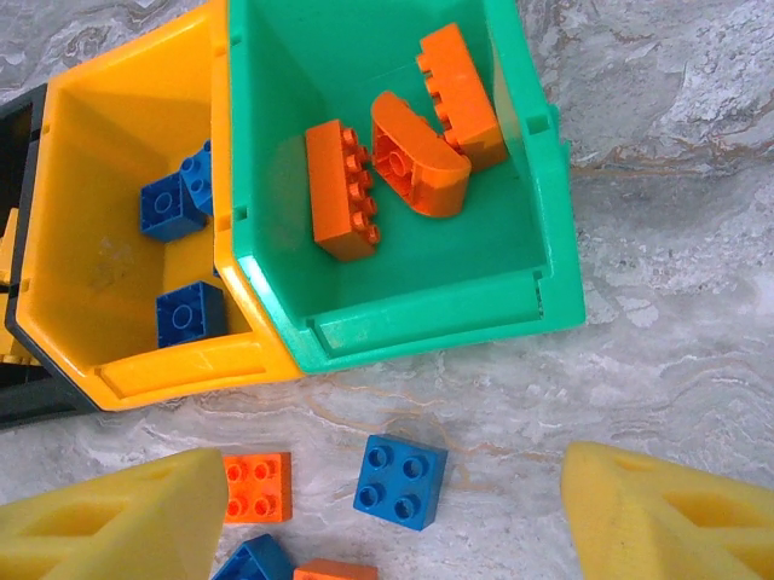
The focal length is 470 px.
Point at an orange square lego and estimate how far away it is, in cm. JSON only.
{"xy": [256, 487], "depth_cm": 22.9}
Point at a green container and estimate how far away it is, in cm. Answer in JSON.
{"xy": [411, 328], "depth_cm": 19.0}
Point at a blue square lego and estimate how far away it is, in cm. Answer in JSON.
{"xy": [399, 482], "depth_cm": 19.6}
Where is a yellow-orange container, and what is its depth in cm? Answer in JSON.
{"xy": [110, 242], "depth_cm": 26.2}
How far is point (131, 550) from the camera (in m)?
0.063
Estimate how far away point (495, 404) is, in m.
0.208
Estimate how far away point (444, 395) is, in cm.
21.8
